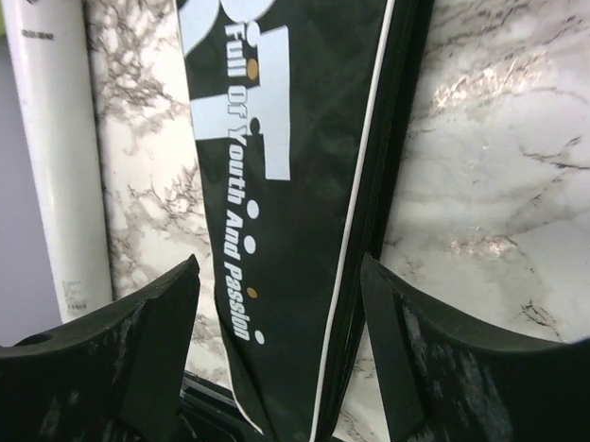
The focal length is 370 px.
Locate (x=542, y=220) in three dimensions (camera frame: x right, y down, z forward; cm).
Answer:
(10.6, 0.0, 15.7)

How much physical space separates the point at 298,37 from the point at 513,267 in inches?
6.18

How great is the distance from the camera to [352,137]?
0.185m

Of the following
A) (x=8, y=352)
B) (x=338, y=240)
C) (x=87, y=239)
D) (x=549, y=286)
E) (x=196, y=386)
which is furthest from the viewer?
(x=87, y=239)

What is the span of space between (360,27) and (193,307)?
0.466ft

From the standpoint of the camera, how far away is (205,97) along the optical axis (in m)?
0.260

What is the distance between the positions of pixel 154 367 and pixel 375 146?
13.5 cm

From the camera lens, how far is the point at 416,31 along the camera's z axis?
16.6 centimetres

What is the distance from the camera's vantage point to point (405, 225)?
20.0 centimetres

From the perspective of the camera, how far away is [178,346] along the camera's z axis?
0.120 metres

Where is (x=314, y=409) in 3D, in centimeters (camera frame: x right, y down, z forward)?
(1.3, 12.8, 25.1)

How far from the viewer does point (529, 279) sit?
16.6cm

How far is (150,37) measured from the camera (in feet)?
1.016

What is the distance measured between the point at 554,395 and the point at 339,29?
6.88 inches

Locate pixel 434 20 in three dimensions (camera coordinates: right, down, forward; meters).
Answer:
(0.063, -0.090, 0.165)

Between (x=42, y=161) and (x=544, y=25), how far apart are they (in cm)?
44.3

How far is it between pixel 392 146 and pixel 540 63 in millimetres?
68

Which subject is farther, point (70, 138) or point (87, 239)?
point (87, 239)

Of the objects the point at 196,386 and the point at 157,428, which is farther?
the point at 196,386

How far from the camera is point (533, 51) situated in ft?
0.475

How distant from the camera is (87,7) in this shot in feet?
1.208

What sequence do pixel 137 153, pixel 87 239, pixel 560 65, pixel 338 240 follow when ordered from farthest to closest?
pixel 87 239 → pixel 137 153 → pixel 338 240 → pixel 560 65

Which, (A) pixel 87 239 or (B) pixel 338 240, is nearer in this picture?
(B) pixel 338 240
